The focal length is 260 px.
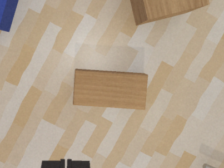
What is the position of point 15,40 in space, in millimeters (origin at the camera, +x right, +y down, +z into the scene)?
(-84, -38, 215)

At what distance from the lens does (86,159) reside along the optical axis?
0.235m

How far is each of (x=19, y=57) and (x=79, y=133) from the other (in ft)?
0.282

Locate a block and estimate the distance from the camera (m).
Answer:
(110, 89), 0.211 m

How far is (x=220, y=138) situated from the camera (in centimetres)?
24.4

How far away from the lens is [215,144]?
0.801 ft

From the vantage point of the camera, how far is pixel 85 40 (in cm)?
22.1

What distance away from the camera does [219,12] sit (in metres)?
0.229

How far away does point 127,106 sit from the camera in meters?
0.214

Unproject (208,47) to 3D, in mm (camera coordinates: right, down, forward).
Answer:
(82, -31, 232)

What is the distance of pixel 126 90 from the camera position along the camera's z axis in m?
0.213

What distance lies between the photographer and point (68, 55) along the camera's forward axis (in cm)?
22.1
